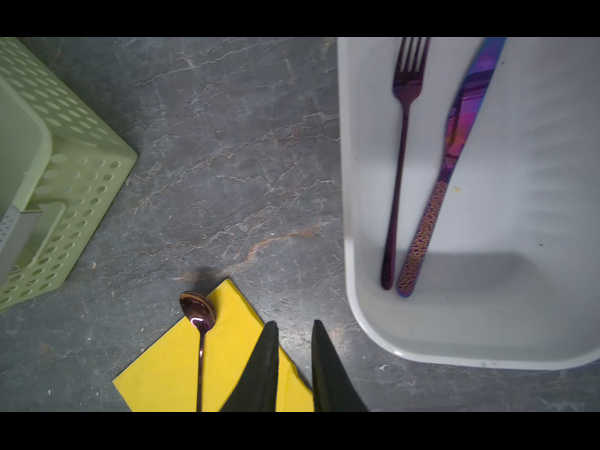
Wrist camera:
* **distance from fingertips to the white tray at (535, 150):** 9.0 in
